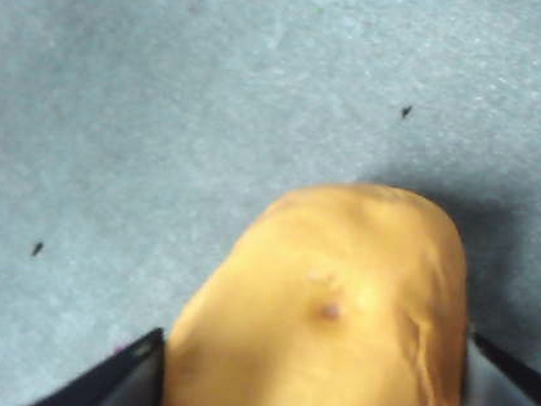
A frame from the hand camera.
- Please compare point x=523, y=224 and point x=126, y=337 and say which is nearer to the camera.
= point x=523, y=224
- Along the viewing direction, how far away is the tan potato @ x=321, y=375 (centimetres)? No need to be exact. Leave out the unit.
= 10
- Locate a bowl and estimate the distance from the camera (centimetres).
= no bowl in this image
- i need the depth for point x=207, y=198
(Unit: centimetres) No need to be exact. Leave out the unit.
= 18
